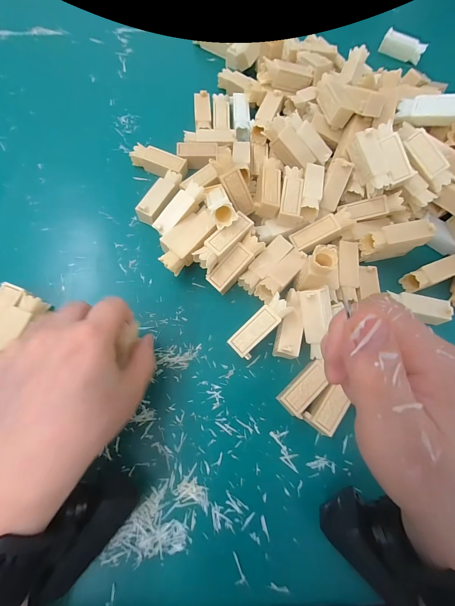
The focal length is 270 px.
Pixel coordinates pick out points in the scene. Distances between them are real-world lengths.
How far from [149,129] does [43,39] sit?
22.7 cm

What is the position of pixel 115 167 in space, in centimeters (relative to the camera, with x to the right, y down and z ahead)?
(-13.1, -15.9, 31.3)

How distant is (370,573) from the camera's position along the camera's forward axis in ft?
0.571

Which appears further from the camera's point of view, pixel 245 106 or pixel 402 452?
pixel 245 106

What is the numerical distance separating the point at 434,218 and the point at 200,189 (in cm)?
25.2

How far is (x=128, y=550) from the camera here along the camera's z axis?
0.194 meters

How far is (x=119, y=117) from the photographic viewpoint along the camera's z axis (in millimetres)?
337

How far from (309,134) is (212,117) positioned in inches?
4.64

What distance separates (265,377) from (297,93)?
0.324m

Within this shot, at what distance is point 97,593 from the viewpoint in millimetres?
185

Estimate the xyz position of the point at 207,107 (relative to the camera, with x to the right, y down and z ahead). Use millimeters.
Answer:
(-24, -236, 325)

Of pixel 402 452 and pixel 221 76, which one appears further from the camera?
pixel 221 76

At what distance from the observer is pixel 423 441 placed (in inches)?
4.03

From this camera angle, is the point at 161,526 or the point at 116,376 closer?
the point at 116,376

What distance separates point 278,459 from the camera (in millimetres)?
222

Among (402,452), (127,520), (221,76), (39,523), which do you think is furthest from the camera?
(221,76)

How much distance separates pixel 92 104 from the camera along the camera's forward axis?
0.340 meters

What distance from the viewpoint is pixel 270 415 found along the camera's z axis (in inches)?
9.15

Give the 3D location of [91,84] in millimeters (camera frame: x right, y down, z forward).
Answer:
(-180, -289, 355)

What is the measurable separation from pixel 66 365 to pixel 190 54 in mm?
460

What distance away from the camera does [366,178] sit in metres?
0.266

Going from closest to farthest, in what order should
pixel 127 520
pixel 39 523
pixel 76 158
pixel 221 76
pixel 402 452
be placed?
1. pixel 402 452
2. pixel 39 523
3. pixel 127 520
4. pixel 76 158
5. pixel 221 76

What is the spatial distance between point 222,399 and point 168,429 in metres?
0.051
